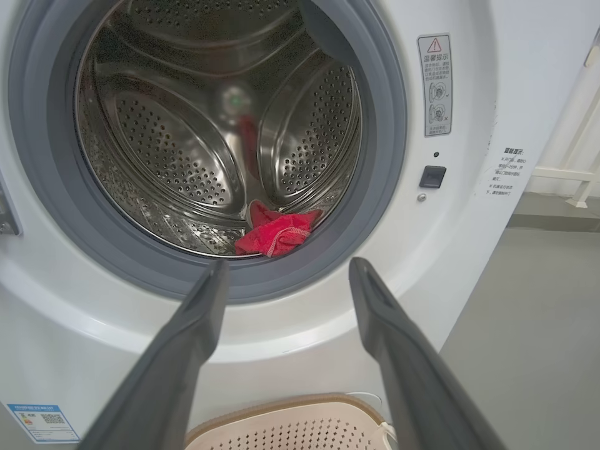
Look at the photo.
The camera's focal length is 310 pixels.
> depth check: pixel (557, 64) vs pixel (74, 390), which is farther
Pixel (74, 390).
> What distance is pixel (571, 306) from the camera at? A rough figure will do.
100 cm.
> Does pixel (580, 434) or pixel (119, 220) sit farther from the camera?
Pixel (580, 434).
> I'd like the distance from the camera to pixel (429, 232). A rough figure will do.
32 cm.
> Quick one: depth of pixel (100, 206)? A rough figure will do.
30 cm.
